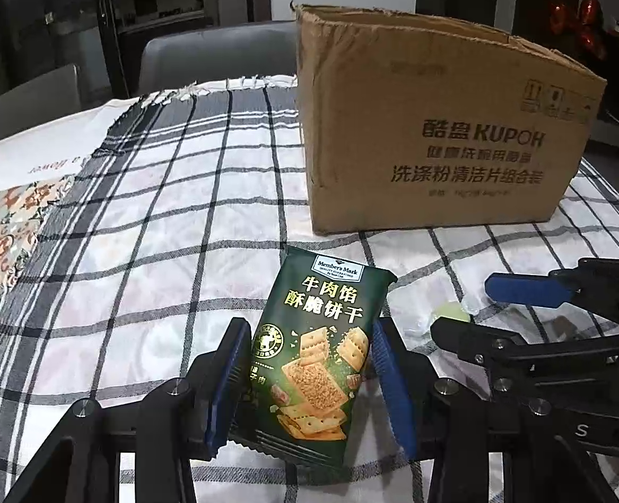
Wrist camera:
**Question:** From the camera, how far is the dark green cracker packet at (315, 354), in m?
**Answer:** The dark green cracker packet at (315, 354) sits about 0.112 m away.

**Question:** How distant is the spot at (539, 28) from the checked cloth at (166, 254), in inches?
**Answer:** That's roughly 108.2 in.

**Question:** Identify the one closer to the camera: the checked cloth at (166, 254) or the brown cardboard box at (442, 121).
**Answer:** Pretty sure it's the brown cardboard box.

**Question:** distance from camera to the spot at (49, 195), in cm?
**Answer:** It's 30.3 cm away.

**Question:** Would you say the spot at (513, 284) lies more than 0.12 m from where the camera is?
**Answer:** yep

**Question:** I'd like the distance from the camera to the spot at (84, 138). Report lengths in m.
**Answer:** The camera is 0.415 m from the spot at (84, 138).

